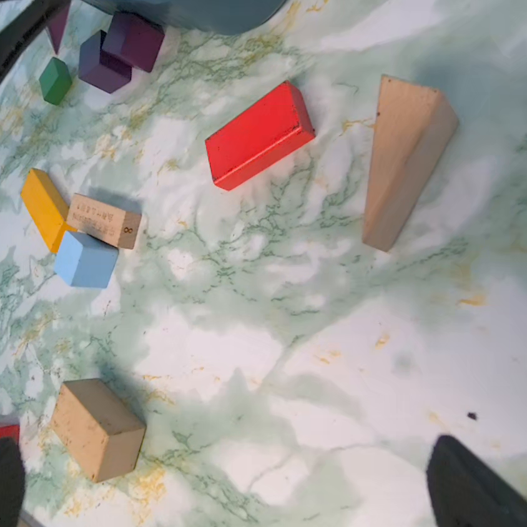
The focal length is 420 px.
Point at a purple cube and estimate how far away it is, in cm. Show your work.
Position in the image: (134, 40)
Edges: (108, 30), (158, 50)
Apparent span = √((158 - 108)² + (50 - 30)²) = 54 px
Actual span ≈ 3.8 cm
Depth = focal length · actual span / apparent span = 420 · 3.8 / 54 = 29.6 cm
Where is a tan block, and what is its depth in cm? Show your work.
Position in the image: (97, 426)
Edges: (62, 387), (132, 469)
Apparent span = √((132 - 62)² + (469 - 387)²) = 108 px
Actual span ≈ 6.4 cm
Depth = focal length · actual span / apparent span = 420 · 6.4 / 108 = 24.9 cm
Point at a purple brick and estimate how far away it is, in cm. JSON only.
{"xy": [105, 72], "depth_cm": 31.6}
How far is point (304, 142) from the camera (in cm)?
21.8
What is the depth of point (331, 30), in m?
0.222
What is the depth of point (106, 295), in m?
0.303
